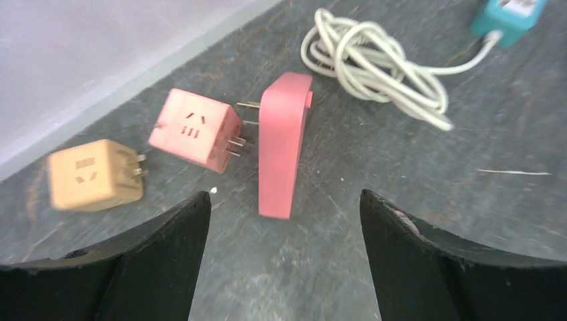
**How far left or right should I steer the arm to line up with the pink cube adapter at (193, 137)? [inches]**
Looks like 3.2 inches left.

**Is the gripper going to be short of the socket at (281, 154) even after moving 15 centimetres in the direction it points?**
Nope

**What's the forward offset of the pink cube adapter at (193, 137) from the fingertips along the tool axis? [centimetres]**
That'd be 10.1 centimetres.

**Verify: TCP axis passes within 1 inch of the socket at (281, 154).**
Nope

